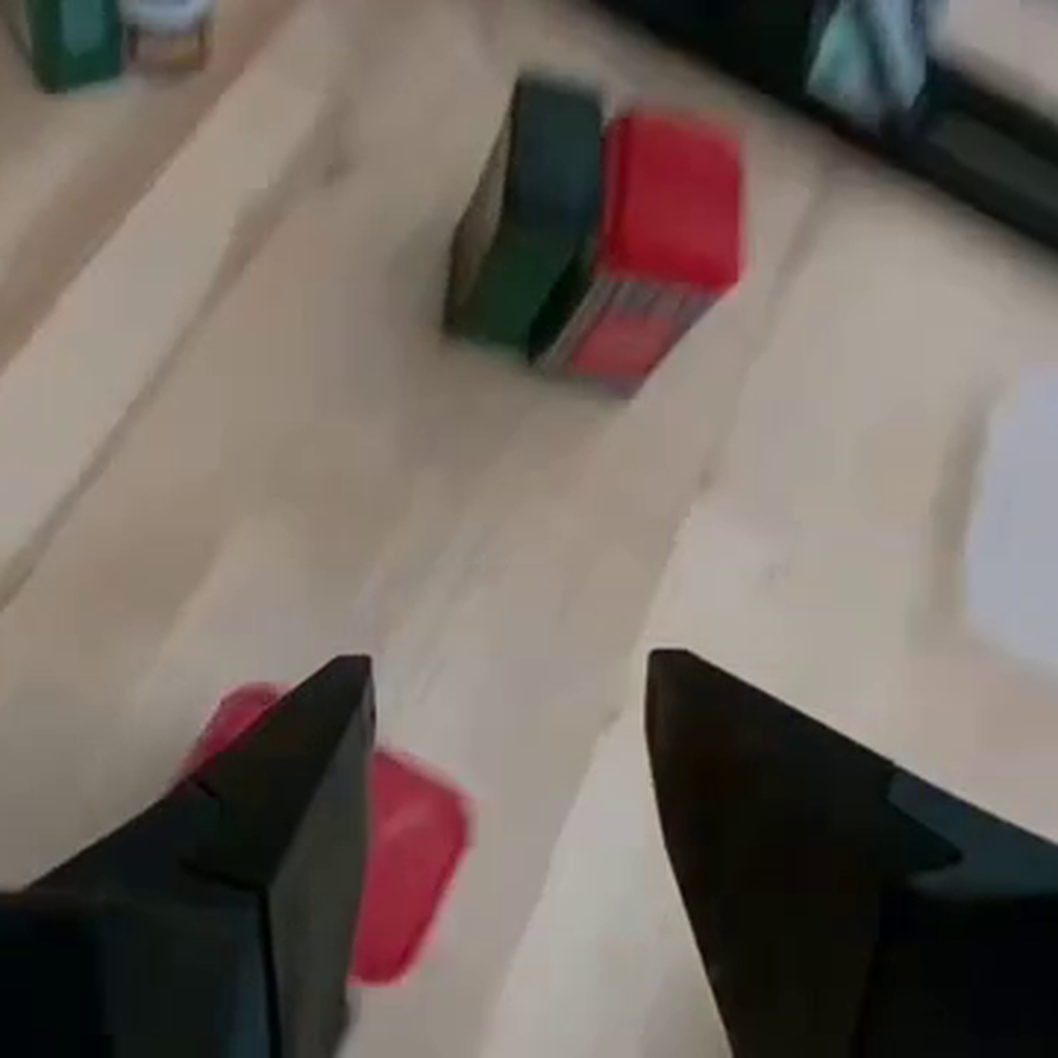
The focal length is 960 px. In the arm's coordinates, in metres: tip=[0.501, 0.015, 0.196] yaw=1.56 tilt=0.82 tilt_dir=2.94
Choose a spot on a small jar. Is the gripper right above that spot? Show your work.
Small jar: pixel (163, 57)
Going straight down, the gripper lands at: (316, 866)
Gap right in the image ≈ -0.076 m
Gap up in the image ≈ 0.291 m
Image right, in the arm's axes = (cos(yaw), sin(yaw)) = (cos(1.56), sin(1.56)) = (0.011, 1.000)
Image up, in the arm's axes = (-sin(yaw), cos(yaw)) = (-1.000, 0.011)
Move = gap right * image right + gap up * image up = -0.076 * (0.011, 1.000) + 0.291 * (-1.000, 0.011) = (-0.292, -0.073) m
New position = tip + move = (0.501, 0.015) + (-0.292, -0.073) = (0.209, -0.058) m
Length of the move = sqrt((-0.292)^2 + (-0.073)^2) = 0.301 m
Lined up (within 0.02 m)? 0.301 >= 0.02, so no
